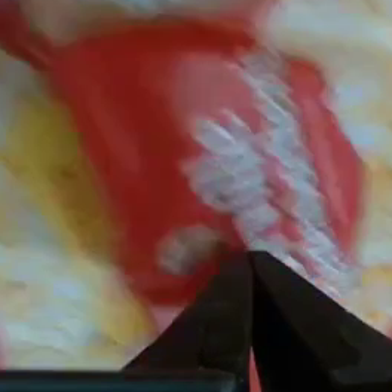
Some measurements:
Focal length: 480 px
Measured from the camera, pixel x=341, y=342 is 0.065 meters away.
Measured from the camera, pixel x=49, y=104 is 0.092 meters away.
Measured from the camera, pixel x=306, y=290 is 0.083 meters away.
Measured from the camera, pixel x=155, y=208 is 0.102 meters away.
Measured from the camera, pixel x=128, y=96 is 0.093 meters away.
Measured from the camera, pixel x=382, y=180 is 0.127 meters away.
